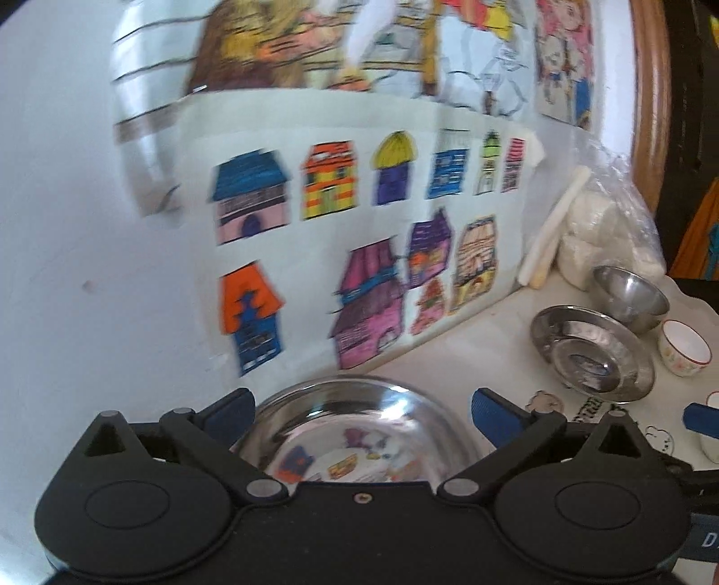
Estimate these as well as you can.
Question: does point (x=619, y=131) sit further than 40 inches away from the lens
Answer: No.

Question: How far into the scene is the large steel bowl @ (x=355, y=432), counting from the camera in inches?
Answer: About 9.3 inches.

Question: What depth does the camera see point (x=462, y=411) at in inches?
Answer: About 10.5 inches.

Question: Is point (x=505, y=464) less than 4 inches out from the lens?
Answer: Yes.

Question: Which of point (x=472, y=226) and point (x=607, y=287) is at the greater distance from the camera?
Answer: Point (x=607, y=287).

